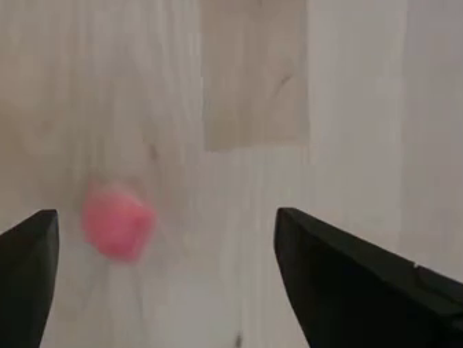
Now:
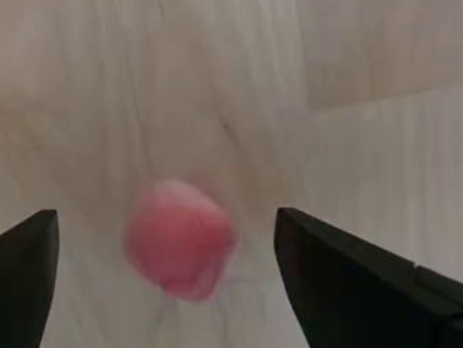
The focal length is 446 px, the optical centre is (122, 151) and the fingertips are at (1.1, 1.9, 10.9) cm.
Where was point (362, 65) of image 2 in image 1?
[237, 123]
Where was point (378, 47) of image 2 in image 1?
[247, 114]
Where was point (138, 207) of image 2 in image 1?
[90, 198]
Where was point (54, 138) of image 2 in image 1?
[36, 143]
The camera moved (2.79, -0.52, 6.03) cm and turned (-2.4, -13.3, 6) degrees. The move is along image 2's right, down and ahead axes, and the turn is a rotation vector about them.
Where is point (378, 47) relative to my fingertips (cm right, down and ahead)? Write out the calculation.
Match in image 1: (247, 114)
Lens distortion: small
Without the rotation = (247, 114) rotated by (2.4, 13.3, -6) degrees = (363, 70)
Shift in y = 70 - 47 = 23 px
Pixels from centre = 70 - 151 = -81 px
Depth = (focal length * move down - pixels from centre * move ahead) / shift = (446 * (-0.52) - (-81) * 6.03) / 23 = (-231.92 - (-488.43)) / 23 = 256.51 / 23 = 11.2 cm
Right of the camera = (x - centre x) * depth / focal length = (378 - 122) * 11.2 / 446 = 6.4 cm
Down from the camera = (y - centre y) * depth / focal length = (47 - 151) * 11.2 / 446 = -2.6 cm
From the fingertips = (right, down, depth) - fingertips = (6.4, -2.6, 11.2) - (1.1, 1.9, 10.9) = (5.3, -4.5, 0.3) cm
Between the fingers? no
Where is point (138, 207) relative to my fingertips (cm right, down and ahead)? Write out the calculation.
Match in image 1: (90, 198)
Lens distortion: small
Without the rotation = (90, 198) rotated by (2.4, 13.3, -6) degrees = (198, 177)
Shift in x = 198 - 138 = 60 px
Pixels from centre = 198 - 122 = 76 px
Depth = (focal length * move right - pixels from centre * move ahead) / shift = (446 * 2.79 - 76 * 6.03) / 60 = (1244.34 - 458.28) / 60 = 786.06 / 60 = 13.1 cm
Right of the camera = (x - centre x) * depth / focal length = (138 - 122) * 13.1 / 446 = 0.5 cm
Down from the camera = (y - centre y) * depth / focal length = (207 - 151) * 13.1 / 446 = 1.6 cm
From the fingertips = (right, down, depth) - fingertips = (0.5, 1.6, 13.1) - (1.1, 1.9, 10.9) = (-0.6, -0.3, 2.2) cm
Between the fingers? no
